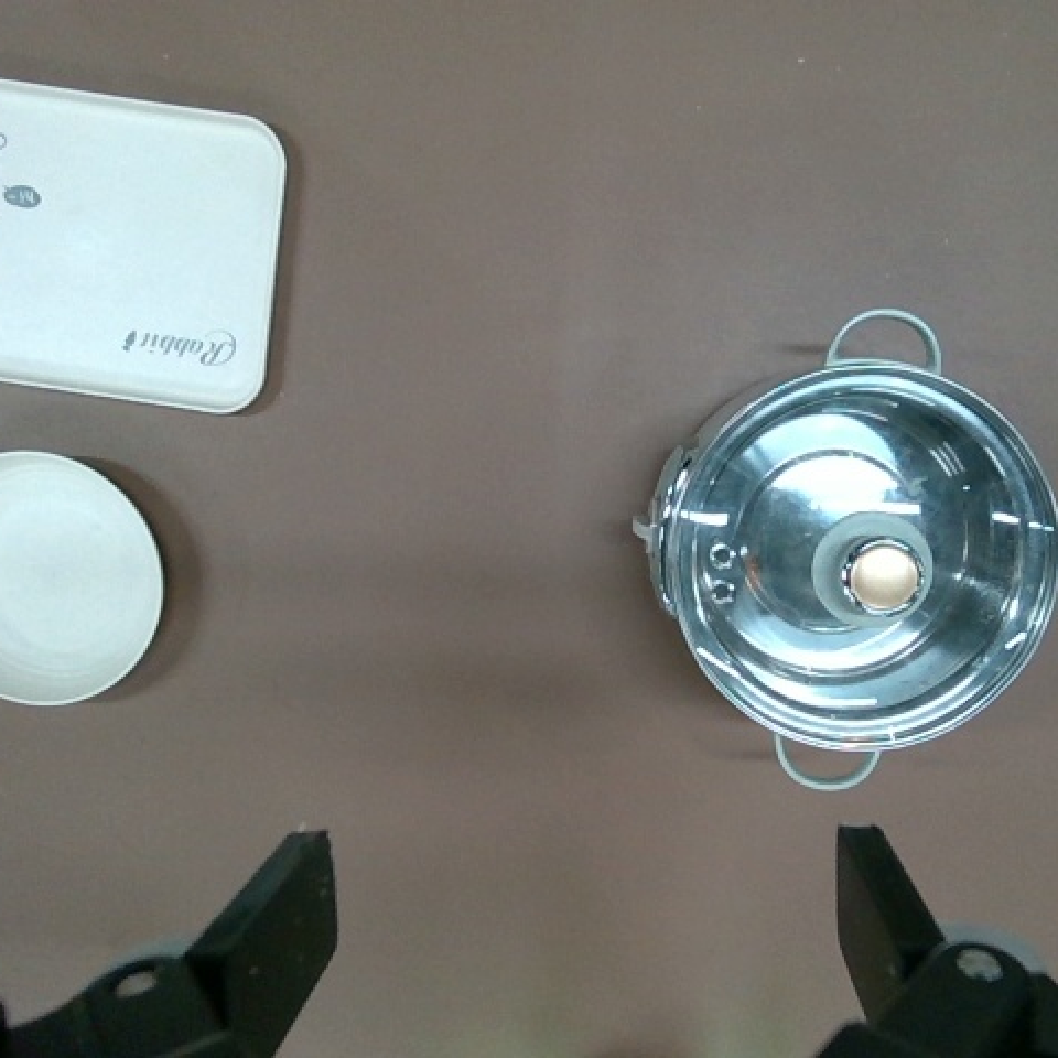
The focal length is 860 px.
The real-world width of the pot at pixel (867, 578) is close to 0.24 metres.
Comparing how far the tray at pixel (84, 234) and the pot at pixel (867, 578) are from the camera, the farther is the tray.
The vector from the pot at pixel (867, 578) to the plate at pixel (34, 578) has a length of 0.64 metres.
